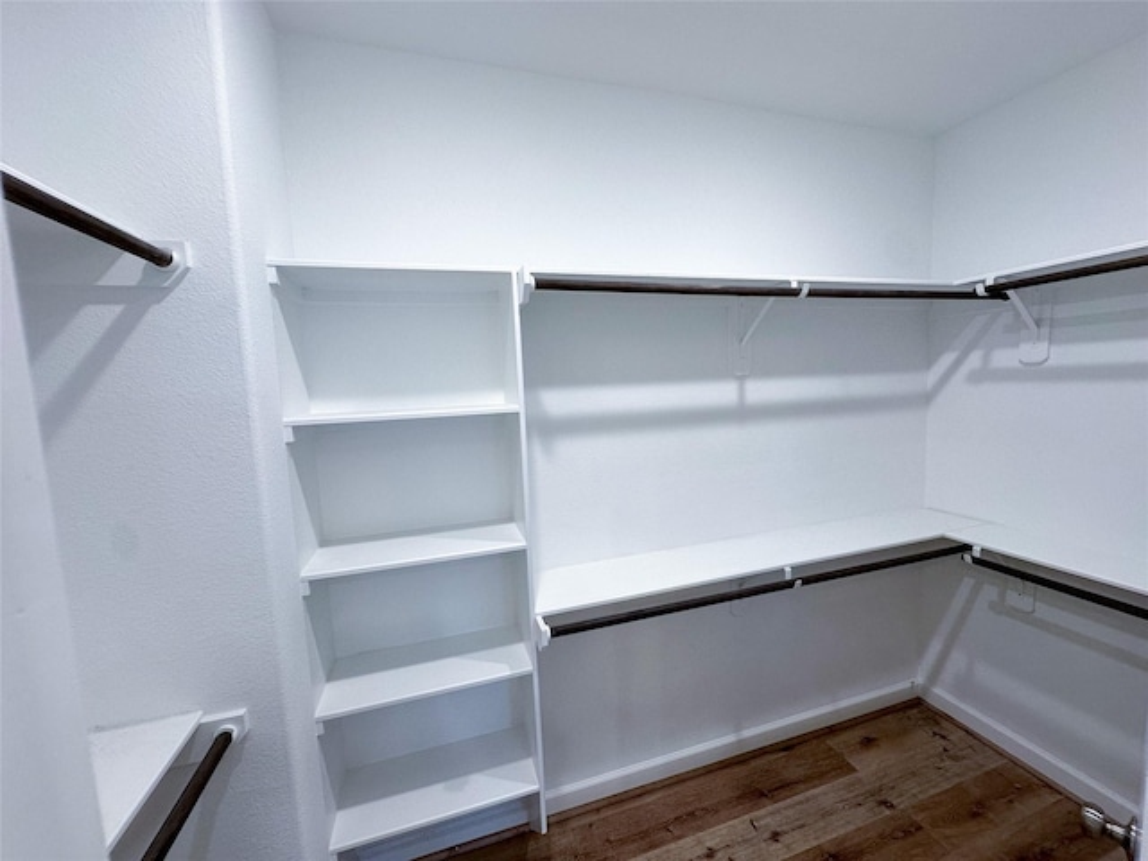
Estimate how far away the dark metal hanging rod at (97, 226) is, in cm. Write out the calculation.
Opposite edges: (0, 182), (171, 266)
Physical span ≈ 28.0 cm
Span in the image = √((171 − 0)² + (266 − 182)²) = 191 px
Focal length ≈ 460 px
Distance from the camera = focal length × physical span / span in the image = 460 × 28.0 / 191 = 67.4 cm
